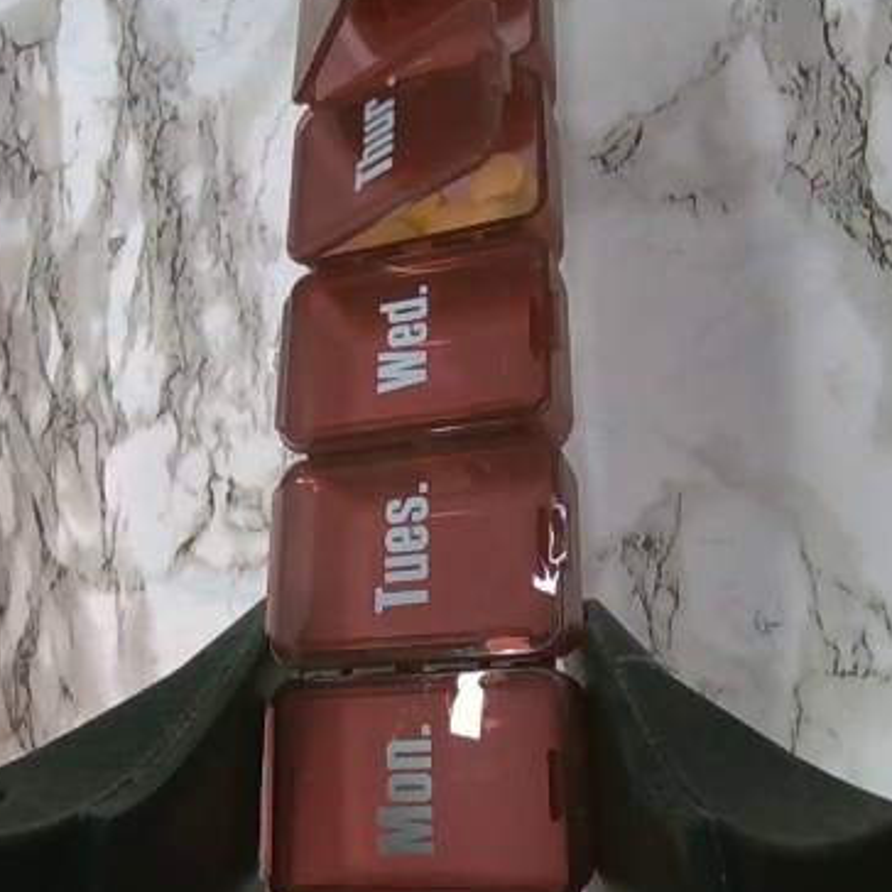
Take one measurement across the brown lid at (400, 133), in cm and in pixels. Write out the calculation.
Physical size ≈ 3.7 cm
Edge pixels: (292, 210), (508, 57)
Apparent size = √((508 - 292)² + (210 - 57)²) = 265 px
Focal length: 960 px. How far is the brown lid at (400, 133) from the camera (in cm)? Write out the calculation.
Depth = focal length × physical size / apparent size = 960 × 3.7 / 265 = 13.4 cm
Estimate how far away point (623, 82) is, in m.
0.213
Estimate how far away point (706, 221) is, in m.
0.205
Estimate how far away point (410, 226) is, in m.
0.127
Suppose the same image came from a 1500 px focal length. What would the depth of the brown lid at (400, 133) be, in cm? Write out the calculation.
Depth = focal length × physical size / apparent size = 1500 × 3.7 / 265 = 20.9 cm
